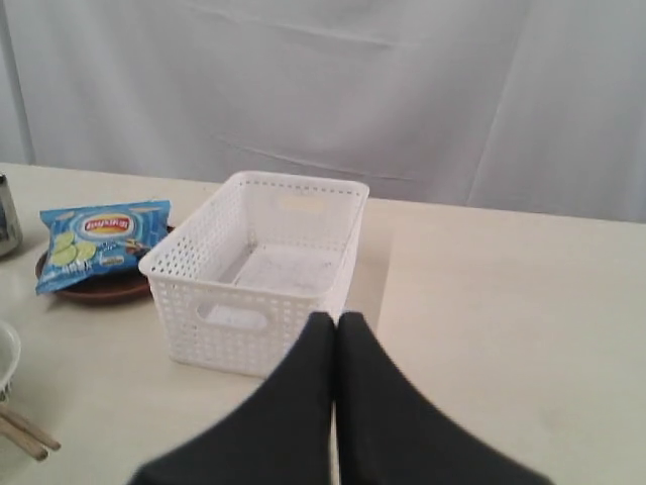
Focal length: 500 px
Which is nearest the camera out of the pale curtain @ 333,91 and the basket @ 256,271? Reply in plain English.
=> I'd say the basket.
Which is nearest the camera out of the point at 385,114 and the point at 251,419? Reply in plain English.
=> I'd say the point at 251,419.
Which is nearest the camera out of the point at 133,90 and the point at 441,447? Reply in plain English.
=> I'd say the point at 441,447.
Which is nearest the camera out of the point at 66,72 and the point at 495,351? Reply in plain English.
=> I'd say the point at 495,351.
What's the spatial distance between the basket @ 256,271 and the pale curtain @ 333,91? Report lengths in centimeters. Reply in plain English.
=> Roughly 63.8 cm in a straight line.
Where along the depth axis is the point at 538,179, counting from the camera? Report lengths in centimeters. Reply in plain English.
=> It's 107.6 cm away.
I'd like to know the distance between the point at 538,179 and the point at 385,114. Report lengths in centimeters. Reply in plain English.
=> Best guess: 35.8 cm.
